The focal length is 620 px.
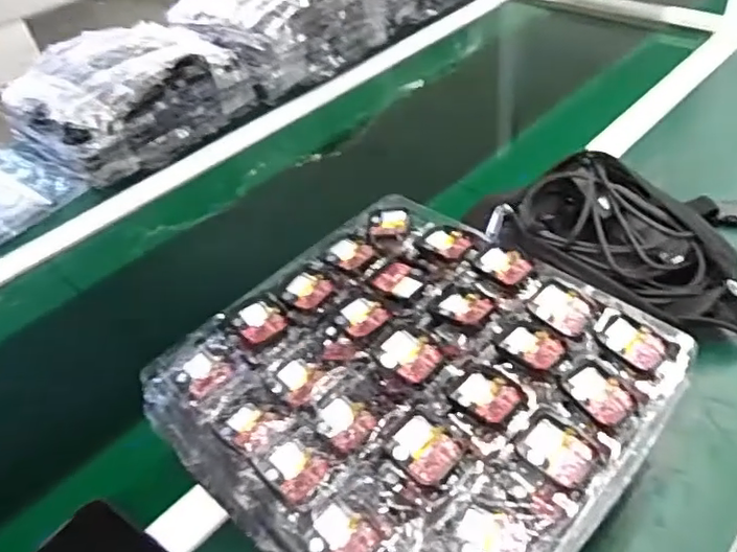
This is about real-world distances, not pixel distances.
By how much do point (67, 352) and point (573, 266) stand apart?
0.767 meters

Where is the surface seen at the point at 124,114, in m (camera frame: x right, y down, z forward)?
(-0.318, -0.211, 0.822)

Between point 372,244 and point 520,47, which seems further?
point 520,47

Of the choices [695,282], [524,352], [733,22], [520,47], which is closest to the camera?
[524,352]

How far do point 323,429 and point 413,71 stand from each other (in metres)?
0.947

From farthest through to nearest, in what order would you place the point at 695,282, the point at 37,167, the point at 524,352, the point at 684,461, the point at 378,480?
the point at 37,167 → the point at 695,282 → the point at 684,461 → the point at 524,352 → the point at 378,480

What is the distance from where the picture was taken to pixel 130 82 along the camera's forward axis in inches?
33.12

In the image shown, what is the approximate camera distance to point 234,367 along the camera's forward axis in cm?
44.0

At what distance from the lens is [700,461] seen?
47.0cm

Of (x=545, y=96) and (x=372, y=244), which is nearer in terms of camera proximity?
(x=372, y=244)

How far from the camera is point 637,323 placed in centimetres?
41.0

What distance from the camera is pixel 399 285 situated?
0.463 meters

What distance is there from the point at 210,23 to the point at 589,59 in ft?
2.389

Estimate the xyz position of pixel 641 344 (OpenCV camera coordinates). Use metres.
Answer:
(0.181, 0.045, 0.402)

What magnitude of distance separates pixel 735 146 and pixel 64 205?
1018 mm

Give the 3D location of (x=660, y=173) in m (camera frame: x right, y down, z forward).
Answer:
(0.494, -0.175, 1.021)

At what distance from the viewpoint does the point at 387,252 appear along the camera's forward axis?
1.632ft

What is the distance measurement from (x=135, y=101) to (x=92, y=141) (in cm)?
7.5

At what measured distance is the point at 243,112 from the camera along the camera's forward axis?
0.952 m

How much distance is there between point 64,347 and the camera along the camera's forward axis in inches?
37.05

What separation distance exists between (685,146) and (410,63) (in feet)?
1.698

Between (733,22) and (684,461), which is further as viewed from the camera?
(733,22)

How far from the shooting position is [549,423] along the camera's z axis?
0.366 meters
